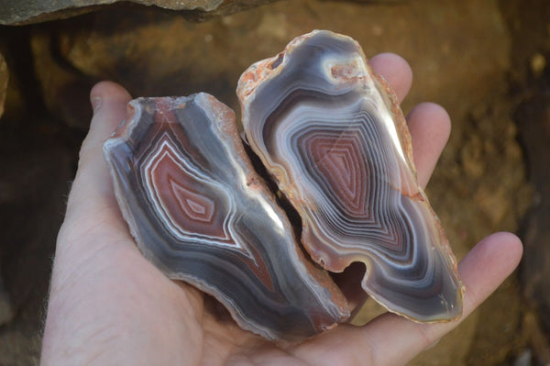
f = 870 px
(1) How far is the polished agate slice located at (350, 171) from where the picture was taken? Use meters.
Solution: Around 0.304 meters
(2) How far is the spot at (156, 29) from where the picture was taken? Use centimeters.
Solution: Around 39.4 centimeters
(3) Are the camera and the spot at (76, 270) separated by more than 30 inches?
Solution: No
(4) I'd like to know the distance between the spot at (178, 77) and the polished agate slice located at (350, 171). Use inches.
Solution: Around 4.9 inches
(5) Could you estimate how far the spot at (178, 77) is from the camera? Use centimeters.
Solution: Around 39.8 centimeters
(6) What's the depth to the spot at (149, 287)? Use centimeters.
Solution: Around 29.1 centimeters
